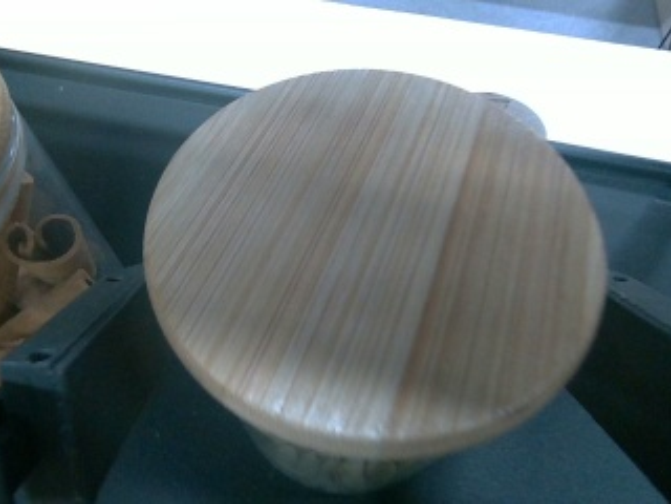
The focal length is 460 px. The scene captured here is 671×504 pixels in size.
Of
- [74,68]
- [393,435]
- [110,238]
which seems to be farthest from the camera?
[74,68]

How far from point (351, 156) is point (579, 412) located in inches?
4.69

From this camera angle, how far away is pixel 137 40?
24.3 centimetres

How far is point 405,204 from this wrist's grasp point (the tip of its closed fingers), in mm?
52

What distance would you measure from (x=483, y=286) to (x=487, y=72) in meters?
0.216

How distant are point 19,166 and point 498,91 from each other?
0.222m

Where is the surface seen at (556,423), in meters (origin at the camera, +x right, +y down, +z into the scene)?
(0.066, 0.051, 0.138)

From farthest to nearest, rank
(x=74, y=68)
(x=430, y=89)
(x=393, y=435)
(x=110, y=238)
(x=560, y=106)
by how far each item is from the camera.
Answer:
1. (x=560, y=106)
2. (x=74, y=68)
3. (x=110, y=238)
4. (x=430, y=89)
5. (x=393, y=435)

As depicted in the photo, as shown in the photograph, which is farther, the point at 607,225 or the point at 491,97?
the point at 491,97

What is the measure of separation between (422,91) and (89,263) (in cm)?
8.9

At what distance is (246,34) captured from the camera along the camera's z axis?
0.824 feet

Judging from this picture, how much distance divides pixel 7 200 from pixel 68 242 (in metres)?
0.028

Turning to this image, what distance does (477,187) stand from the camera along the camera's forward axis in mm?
65

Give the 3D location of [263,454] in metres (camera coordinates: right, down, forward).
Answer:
(-0.021, 0.057, 0.127)

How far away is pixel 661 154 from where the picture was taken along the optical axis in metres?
0.218

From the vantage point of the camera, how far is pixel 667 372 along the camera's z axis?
0.067 m

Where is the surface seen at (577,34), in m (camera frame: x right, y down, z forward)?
(0.651, -0.585, 1.247)

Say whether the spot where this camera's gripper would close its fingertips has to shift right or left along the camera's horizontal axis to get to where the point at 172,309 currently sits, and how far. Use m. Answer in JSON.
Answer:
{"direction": "left", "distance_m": 0.023}

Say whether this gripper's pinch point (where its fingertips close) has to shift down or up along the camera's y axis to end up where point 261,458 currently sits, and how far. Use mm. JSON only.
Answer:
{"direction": "down", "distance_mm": 50}

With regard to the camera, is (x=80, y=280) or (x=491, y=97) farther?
(x=491, y=97)

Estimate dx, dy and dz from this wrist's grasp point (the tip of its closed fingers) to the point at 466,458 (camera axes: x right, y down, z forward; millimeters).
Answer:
(33, 51, 19)

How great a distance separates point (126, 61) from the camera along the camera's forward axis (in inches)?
9.21

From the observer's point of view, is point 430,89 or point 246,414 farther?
point 430,89

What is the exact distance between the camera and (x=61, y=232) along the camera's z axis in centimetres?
10.1

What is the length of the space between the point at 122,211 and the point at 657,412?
0.169 m

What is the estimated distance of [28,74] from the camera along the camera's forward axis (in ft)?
0.675

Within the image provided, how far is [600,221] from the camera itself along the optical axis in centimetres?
17.8
